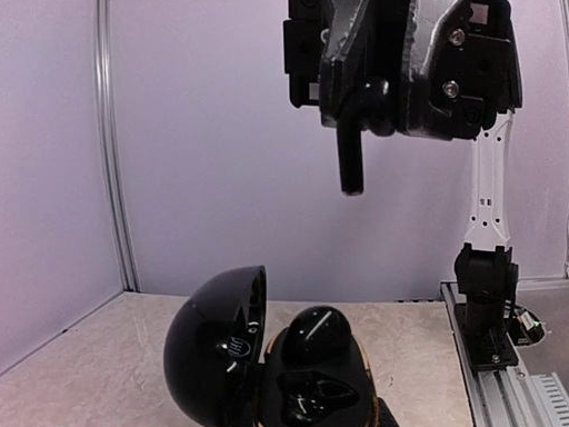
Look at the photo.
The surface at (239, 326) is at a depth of 7.9 centimeters.
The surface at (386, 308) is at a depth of 68.5 centimeters.
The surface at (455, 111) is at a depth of 15.3 centimeters.
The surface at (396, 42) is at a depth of 14.6 centimeters.
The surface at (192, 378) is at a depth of 7.2 centimeters.
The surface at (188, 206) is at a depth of 86.6 centimeters.
